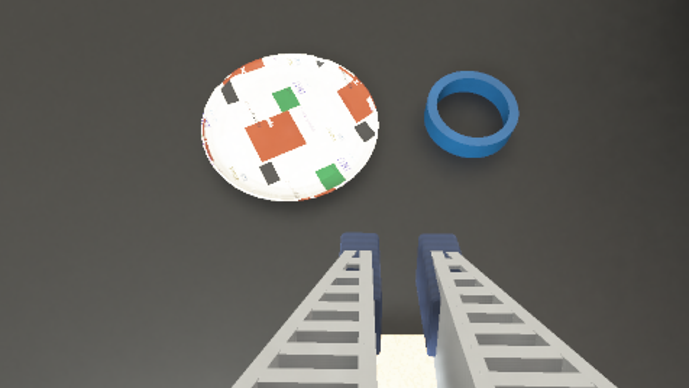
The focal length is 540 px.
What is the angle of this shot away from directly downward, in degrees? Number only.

27

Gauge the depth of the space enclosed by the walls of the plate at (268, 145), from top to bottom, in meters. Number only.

0.013

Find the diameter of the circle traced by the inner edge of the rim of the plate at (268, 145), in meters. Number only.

0.179

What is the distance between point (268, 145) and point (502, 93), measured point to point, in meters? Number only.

0.253

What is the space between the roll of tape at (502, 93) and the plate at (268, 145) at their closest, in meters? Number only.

0.052

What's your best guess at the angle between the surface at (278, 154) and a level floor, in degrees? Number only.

0

